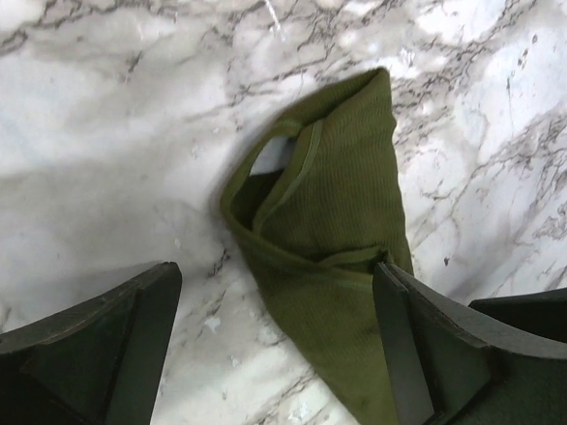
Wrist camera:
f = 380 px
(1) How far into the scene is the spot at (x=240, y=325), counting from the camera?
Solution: 0.180 meters
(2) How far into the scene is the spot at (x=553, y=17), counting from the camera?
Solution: 0.250 meters
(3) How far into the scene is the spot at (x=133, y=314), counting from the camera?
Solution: 0.106 meters
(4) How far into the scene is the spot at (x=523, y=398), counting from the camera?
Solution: 0.053 meters
